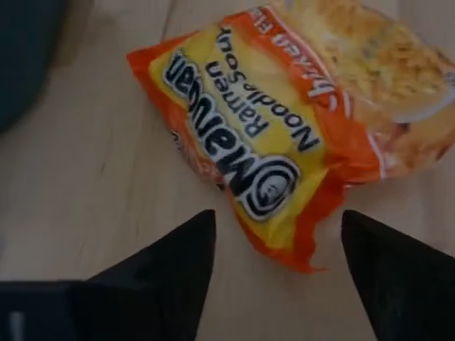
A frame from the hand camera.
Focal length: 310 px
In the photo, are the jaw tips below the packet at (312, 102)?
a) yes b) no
a) yes
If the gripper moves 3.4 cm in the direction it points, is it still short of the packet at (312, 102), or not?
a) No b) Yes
a) No
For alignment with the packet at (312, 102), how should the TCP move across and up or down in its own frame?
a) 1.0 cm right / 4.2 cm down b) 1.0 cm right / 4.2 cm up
b) 1.0 cm right / 4.2 cm up
